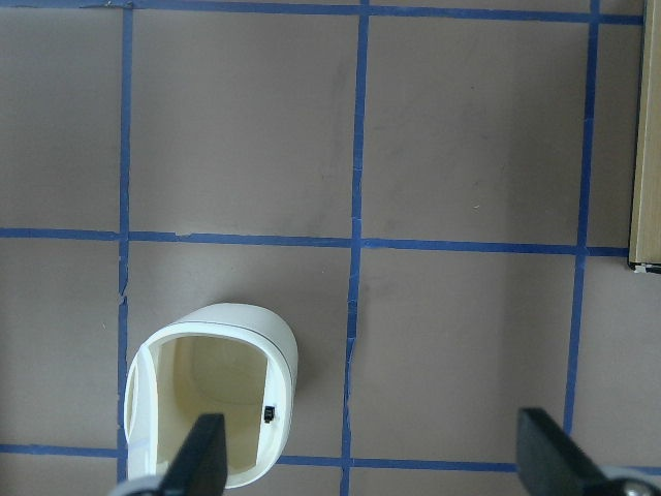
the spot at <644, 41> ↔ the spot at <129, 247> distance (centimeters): 56.7
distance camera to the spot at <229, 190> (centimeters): 49.5
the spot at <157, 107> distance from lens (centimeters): 48.7
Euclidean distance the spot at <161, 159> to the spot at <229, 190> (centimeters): 7.6
